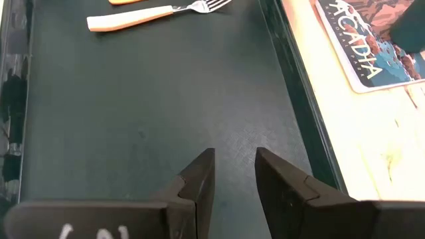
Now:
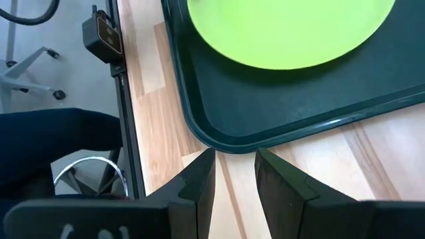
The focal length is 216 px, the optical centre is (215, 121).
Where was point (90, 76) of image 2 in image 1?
out of view
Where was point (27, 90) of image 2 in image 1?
out of view
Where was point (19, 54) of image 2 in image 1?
out of view
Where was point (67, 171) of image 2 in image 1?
out of view
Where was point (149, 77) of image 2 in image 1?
out of view
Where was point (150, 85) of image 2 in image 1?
out of view
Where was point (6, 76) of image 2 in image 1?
out of view
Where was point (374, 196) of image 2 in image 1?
out of view
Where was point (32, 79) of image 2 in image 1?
out of view
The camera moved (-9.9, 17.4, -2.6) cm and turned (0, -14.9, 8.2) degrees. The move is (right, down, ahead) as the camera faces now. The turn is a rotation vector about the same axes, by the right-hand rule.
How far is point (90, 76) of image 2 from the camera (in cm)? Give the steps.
In image 1: out of view, so can't triangulate
Depth by eye ≈ 150.5 cm
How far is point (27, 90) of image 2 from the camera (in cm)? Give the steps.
In image 1: out of view, so can't triangulate
Depth by eye ≈ 160.5 cm
